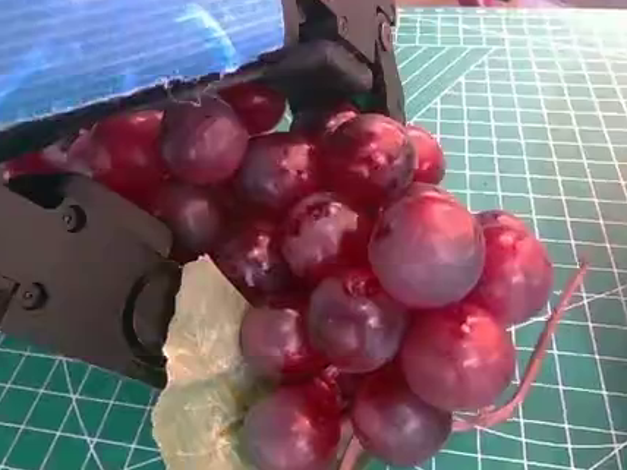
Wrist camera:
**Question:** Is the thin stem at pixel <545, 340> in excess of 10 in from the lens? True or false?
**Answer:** false

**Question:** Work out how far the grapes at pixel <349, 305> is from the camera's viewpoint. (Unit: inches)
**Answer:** 3.8 in

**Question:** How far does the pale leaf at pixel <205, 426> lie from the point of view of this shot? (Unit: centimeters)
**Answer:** 9.7 cm

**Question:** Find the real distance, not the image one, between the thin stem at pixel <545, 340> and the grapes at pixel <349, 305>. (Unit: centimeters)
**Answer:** 7.7 cm

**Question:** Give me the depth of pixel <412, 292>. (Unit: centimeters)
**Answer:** 9.1 cm

